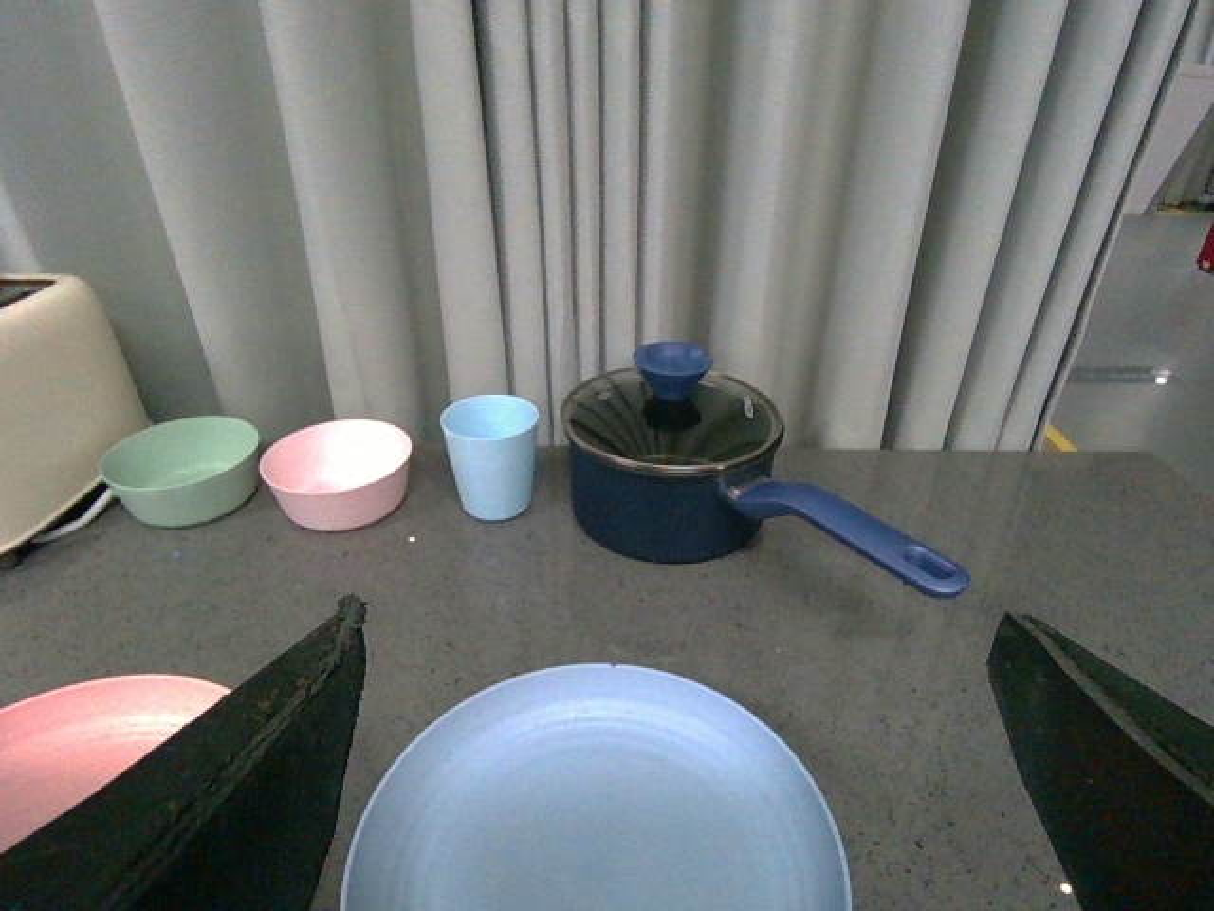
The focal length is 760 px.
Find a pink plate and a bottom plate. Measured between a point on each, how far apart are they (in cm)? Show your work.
Pink plate: at (69, 739), depth: about 40.1 cm
Bottom plate: at (583, 786), depth: about 39.6 cm
Gap across the image: about 27.6 cm
Depth gap = 40.1 - 39.6 = 0.5 cm
Total distance = sqrt(gap across the image^2 + depth gap^2) = sqrt(27.6^2 + 0.5^2) = 27.6 cm
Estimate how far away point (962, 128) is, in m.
0.590
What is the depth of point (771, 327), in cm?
68.4
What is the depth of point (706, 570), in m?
0.571
